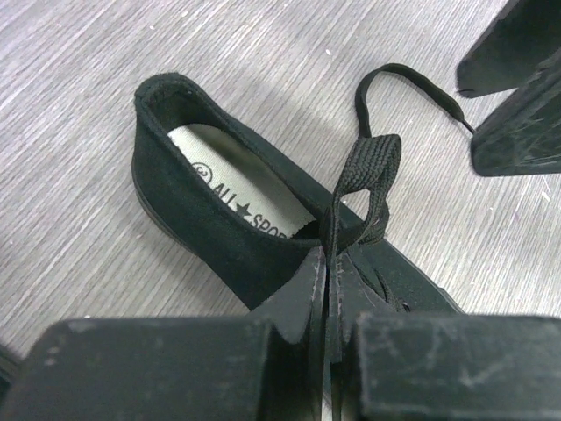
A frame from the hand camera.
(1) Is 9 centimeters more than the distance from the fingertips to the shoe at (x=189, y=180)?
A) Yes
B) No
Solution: A)
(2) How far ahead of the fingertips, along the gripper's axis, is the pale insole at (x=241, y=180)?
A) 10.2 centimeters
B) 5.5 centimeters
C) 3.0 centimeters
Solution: B)
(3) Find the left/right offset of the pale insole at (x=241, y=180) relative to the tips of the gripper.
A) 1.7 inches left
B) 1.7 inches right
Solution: A)
